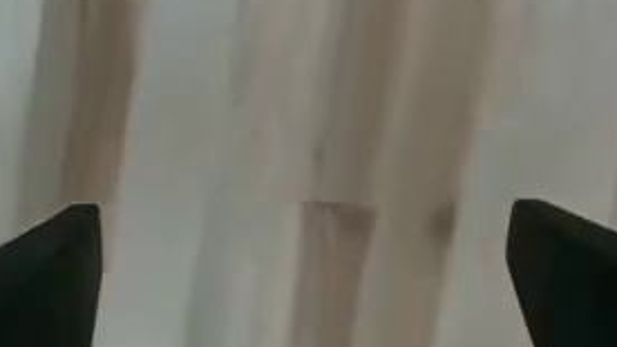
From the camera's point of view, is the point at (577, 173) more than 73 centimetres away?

no

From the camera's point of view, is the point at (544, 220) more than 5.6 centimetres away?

yes

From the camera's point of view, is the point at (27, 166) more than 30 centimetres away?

no

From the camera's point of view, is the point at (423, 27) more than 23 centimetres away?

yes

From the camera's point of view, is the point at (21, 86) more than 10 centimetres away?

yes

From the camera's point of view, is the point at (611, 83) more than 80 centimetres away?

no

